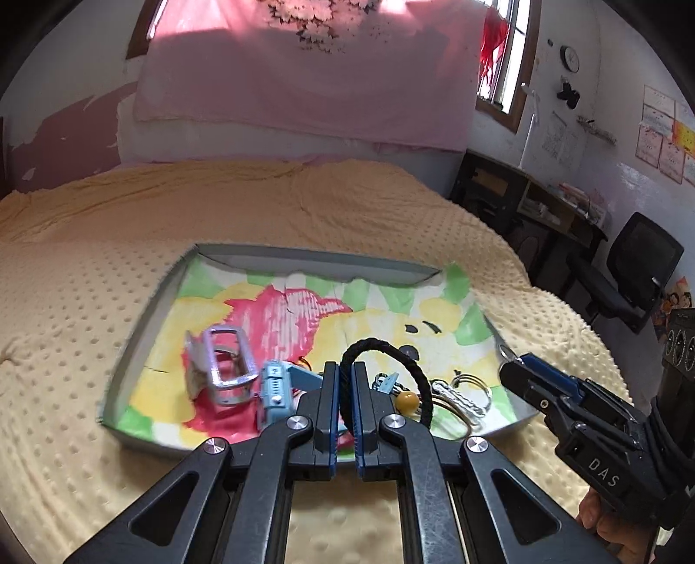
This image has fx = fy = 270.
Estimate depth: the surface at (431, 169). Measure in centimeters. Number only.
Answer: 101.5
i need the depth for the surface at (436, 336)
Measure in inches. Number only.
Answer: 11.4
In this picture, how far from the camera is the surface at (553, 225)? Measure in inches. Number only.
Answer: 37.4
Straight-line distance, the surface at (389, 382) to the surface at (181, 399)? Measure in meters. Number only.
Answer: 0.159
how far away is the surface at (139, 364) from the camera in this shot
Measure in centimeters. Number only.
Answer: 16.7
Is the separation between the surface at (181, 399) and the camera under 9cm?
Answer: no
